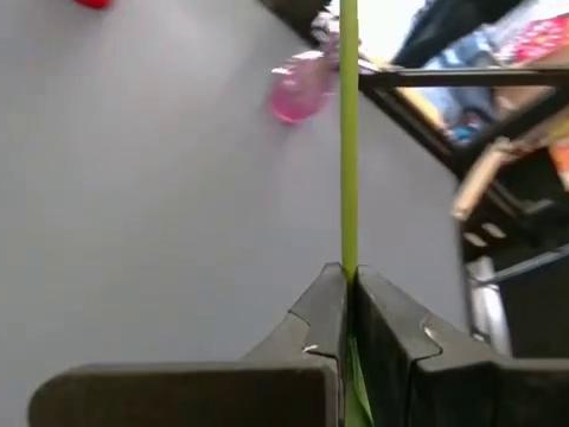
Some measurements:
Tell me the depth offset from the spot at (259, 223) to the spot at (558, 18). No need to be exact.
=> 236cm.
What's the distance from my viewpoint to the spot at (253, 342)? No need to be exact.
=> 28cm.
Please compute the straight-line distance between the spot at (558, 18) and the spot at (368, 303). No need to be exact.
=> 362cm.
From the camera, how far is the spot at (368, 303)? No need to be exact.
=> 8cm.
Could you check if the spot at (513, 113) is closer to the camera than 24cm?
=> Nope.
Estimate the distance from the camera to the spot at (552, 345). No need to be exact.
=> 190cm.
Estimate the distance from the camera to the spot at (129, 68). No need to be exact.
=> 33cm.
